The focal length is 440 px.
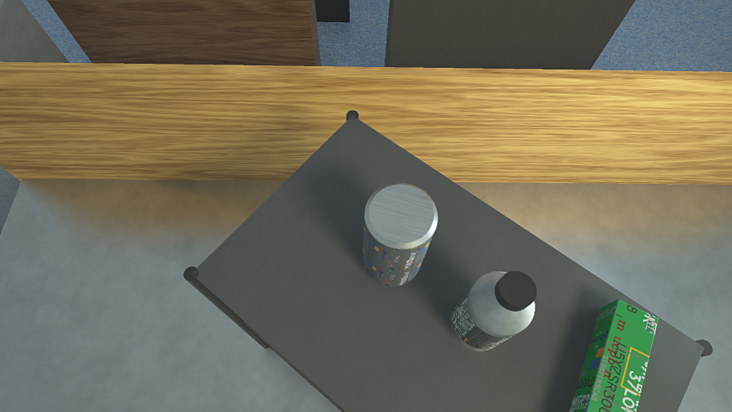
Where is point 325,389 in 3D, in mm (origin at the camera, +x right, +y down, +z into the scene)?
(-40, 183, 443)

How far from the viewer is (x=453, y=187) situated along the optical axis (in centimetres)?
54.9

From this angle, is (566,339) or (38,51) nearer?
(566,339)

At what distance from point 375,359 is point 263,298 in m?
0.136

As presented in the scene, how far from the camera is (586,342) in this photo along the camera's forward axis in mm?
469

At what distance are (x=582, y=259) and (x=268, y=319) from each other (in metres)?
0.802

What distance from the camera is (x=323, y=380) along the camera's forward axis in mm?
447

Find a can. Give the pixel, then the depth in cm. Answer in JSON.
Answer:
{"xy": [397, 233], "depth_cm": 38.7}

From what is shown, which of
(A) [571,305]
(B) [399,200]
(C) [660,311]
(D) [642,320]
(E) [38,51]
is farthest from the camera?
(E) [38,51]

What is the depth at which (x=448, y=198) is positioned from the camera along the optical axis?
0.542 m

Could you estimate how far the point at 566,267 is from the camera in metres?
0.506

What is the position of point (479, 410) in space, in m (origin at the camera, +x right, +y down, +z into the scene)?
(0.111, 0.201, 0.437)

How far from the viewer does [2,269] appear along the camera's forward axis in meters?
0.970

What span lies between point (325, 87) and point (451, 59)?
3.783 ft

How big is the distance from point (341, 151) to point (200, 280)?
228mm

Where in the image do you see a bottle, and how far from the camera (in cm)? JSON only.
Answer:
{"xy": [494, 310], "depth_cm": 37.0}

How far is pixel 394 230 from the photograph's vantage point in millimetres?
389

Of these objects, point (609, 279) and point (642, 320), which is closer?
point (642, 320)

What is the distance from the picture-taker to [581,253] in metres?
1.016
